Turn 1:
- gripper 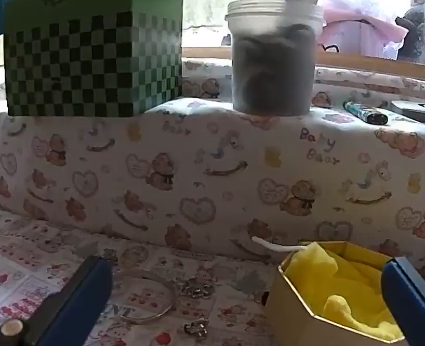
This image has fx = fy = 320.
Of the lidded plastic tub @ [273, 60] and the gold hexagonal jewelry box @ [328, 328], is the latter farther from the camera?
No.
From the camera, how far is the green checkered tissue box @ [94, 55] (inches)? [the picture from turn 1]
10.0 inches.
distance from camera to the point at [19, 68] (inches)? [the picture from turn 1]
10.9 inches.
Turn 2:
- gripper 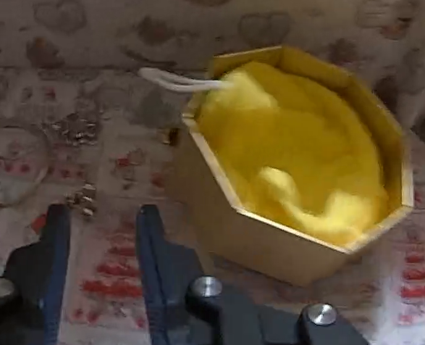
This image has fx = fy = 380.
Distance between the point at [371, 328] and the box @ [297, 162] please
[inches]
3.9 inches.
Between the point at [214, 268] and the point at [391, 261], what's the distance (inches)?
4.1 inches.
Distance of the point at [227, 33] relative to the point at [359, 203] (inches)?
5.2 inches.
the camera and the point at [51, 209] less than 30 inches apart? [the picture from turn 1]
Yes.
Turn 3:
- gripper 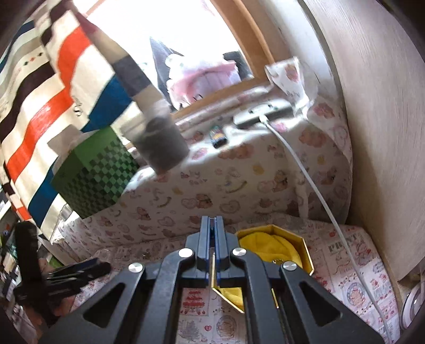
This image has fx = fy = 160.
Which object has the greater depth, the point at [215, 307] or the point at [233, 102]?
The point at [233, 102].
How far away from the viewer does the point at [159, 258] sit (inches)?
11.7 inches.
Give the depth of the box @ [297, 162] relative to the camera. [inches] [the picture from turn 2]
7.3 inches.
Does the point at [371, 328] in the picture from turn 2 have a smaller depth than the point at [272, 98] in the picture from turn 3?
Yes.
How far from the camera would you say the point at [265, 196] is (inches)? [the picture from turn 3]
10.0 inches.
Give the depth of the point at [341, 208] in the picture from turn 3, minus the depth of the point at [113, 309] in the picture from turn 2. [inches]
2.7 inches.
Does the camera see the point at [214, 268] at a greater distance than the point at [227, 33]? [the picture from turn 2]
No.
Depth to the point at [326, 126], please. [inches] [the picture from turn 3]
6.4 inches.
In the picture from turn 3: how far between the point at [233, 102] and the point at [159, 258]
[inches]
13.7 inches.
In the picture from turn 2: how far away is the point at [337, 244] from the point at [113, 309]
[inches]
4.2 inches.
